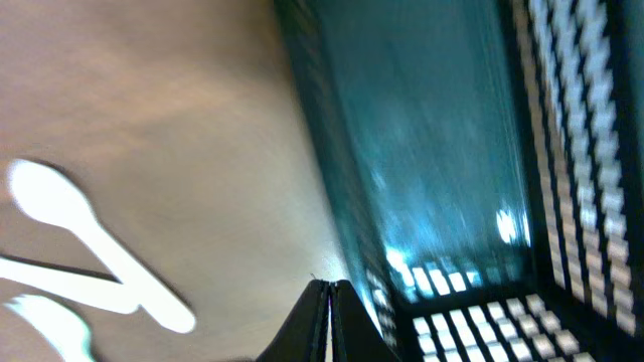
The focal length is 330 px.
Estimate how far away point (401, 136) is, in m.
0.21
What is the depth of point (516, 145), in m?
0.21
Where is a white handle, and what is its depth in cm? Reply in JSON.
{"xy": [95, 292], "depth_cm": 24.3}
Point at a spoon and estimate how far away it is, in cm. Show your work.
Location: (50, 199)
Endpoints: (9, 165), (194, 317)
Apparent size = √((194 - 9)² + (317 - 165)²) = 239 px
True size ≈ 17.1 cm
Distance = focal length · true size / apparent size = 330 · 17.1 / 239 = 23.6 cm
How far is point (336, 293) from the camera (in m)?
0.08
